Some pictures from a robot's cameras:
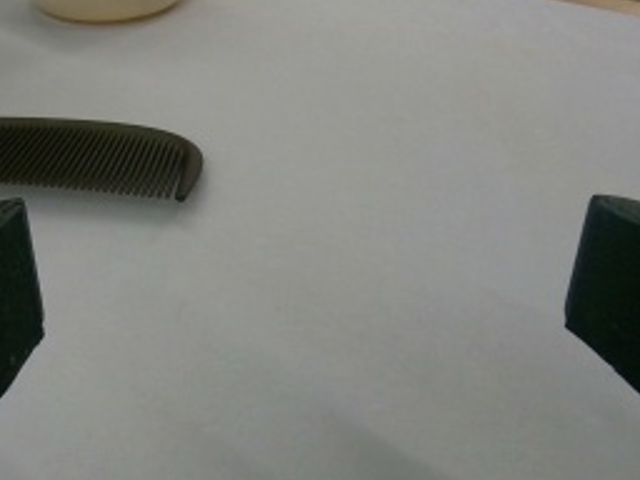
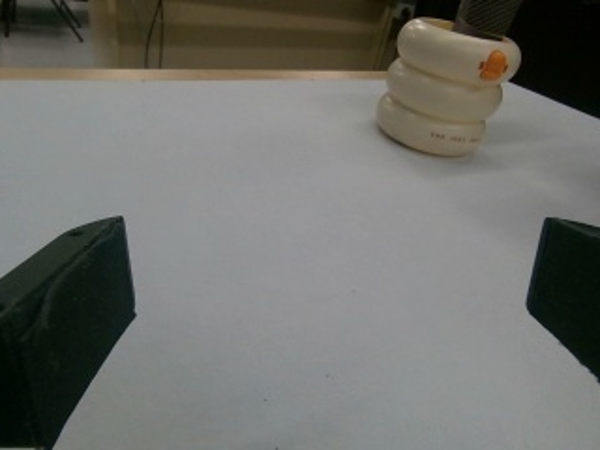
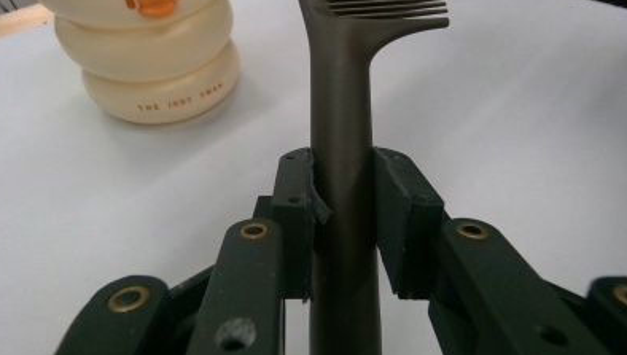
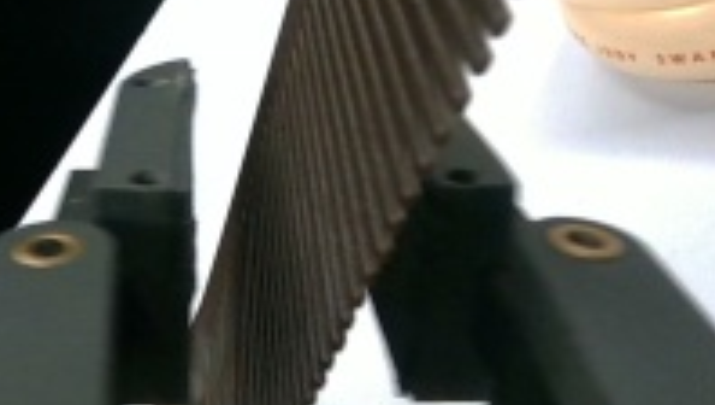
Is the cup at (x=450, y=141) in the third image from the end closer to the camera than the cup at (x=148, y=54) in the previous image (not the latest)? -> No.
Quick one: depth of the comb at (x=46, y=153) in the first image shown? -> 7.6 inches.
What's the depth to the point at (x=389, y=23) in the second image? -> 72.3 inches.
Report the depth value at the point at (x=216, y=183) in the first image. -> 7.9 inches.
